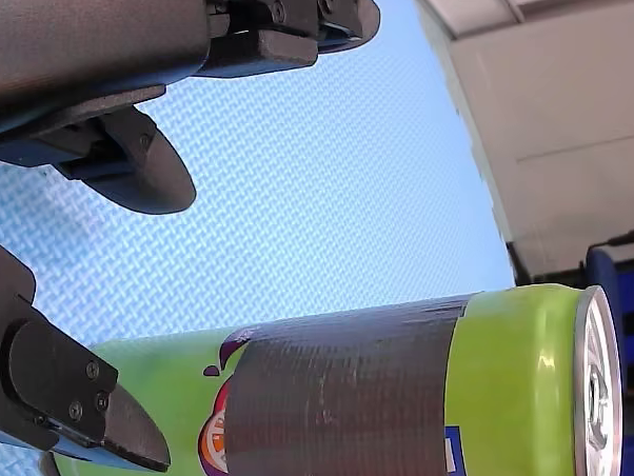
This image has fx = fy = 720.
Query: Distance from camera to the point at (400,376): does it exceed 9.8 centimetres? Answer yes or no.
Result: yes
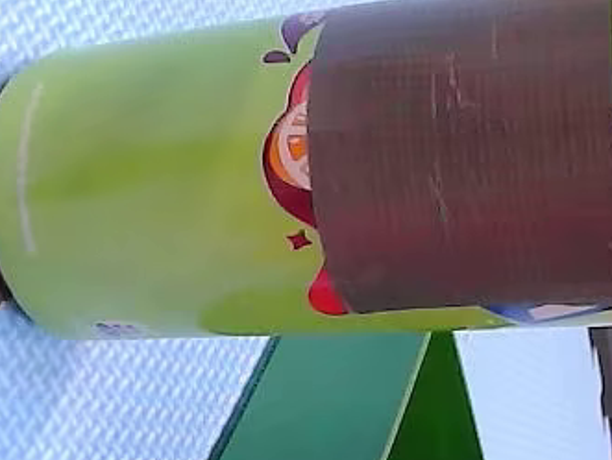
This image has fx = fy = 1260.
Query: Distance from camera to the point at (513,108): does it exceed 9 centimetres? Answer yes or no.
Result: yes
